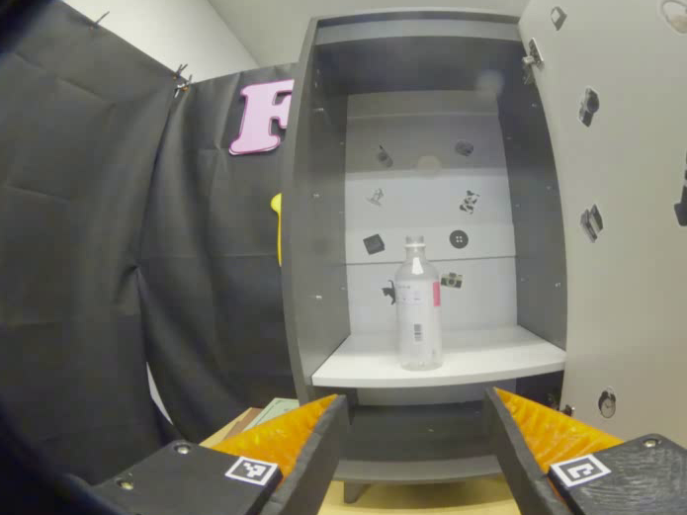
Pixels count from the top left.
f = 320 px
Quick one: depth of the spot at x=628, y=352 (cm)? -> The depth is 19.4 centimetres.
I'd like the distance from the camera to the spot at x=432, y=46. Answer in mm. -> The spot at x=432, y=46 sits about 448 millimetres away.
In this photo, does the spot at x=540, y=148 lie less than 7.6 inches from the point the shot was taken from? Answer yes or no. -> No.
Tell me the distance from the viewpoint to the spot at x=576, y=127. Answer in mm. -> 271 millimetres or so.
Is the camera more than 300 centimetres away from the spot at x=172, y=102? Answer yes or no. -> No.
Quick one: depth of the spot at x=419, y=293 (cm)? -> 41.6 centimetres.
